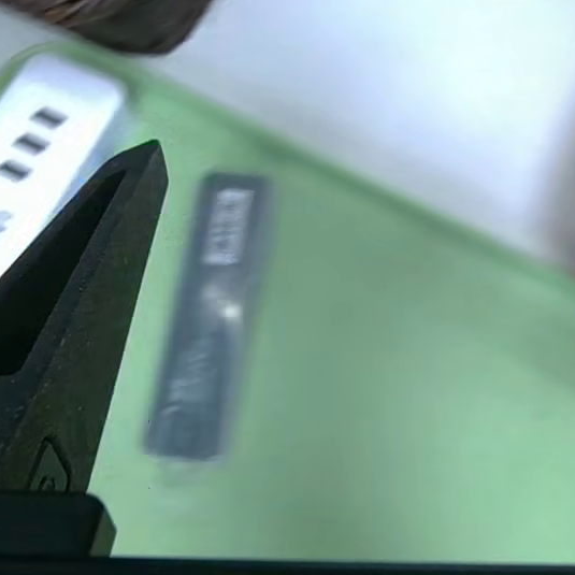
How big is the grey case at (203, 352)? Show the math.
Physical size ≈ 12.9 cm
Edge pixels: (183, 459), (239, 173)
Apparent size = sqrt((239 - 183)^2 + (459 - 173)^2) = 291 px
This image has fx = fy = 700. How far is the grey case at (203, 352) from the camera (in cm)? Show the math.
Distance = focal length * physical size / apparent size = 700 * 12.9 / 291 = 31.0 cm
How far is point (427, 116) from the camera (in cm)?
35.1
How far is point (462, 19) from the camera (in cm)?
37.4
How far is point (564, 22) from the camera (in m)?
0.370
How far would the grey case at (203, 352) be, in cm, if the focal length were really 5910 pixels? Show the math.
Distance = focal length * physical size / apparent size = 5910 * 12.9 / 291 = 262.0 cm
